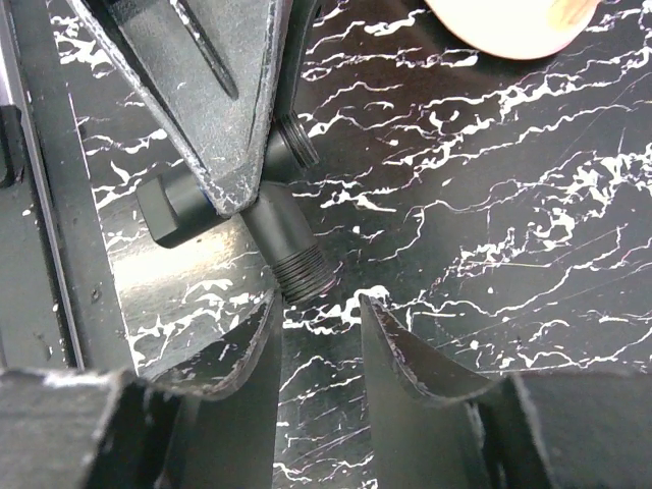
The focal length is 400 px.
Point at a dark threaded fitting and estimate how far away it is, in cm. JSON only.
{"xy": [304, 275], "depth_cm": 13.8}
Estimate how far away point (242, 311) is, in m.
0.313
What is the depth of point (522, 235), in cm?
35.6
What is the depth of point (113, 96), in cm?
34.1
